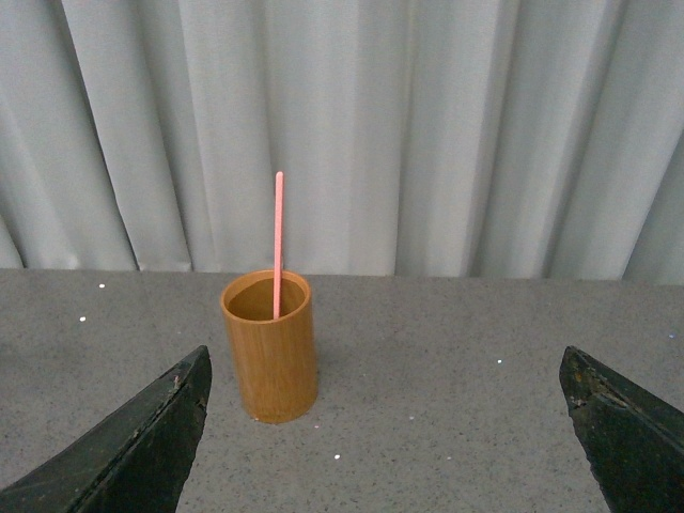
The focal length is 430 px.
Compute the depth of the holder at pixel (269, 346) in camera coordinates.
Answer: approx. 36.4 cm
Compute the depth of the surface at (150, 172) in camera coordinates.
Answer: approx. 56.7 cm
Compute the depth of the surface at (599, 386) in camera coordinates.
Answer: approx. 8.5 cm
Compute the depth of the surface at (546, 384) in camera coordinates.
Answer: approx. 46.3 cm
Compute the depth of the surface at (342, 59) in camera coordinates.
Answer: approx. 49.7 cm
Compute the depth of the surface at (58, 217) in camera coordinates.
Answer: approx. 62.1 cm
